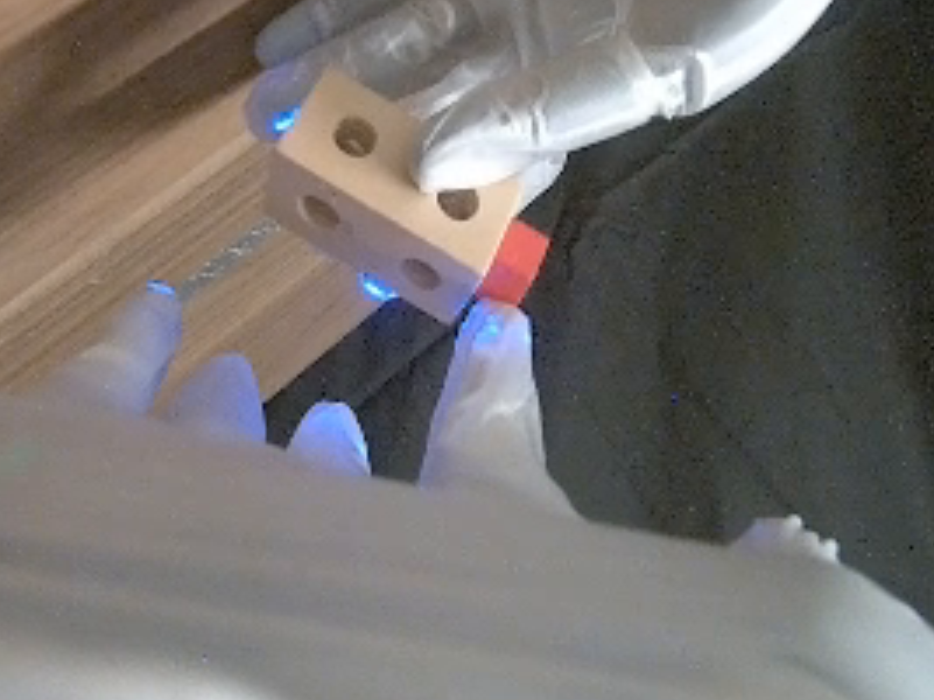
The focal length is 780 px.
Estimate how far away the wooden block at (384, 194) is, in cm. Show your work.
True size ≈ 6.6 cm
Edges: (288, 133), (489, 260)
Size in pixels = √((489 - 288)² + (260 - 133)²) = 238 px
Distance = focal length × true size / size in pixels = 780 × 6.6 / 238 = 21.6 cm
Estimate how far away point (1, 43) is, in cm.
22.1
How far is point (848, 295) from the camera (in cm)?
72.2
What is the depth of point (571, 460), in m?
0.654
